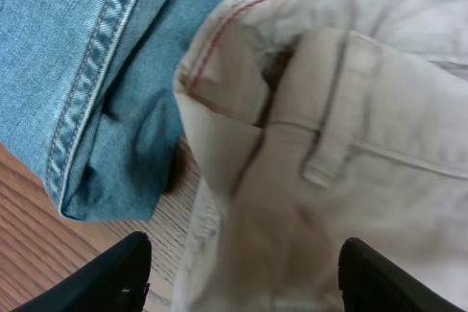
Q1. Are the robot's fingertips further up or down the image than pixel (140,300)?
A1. Up.

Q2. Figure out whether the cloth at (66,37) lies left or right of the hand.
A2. left

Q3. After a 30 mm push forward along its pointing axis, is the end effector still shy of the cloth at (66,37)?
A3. Yes.

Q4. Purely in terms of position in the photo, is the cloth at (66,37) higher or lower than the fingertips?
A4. Higher.

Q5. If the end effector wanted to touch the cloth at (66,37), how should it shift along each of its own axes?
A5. Left 76 mm, up 54 mm and forward 65 mm.

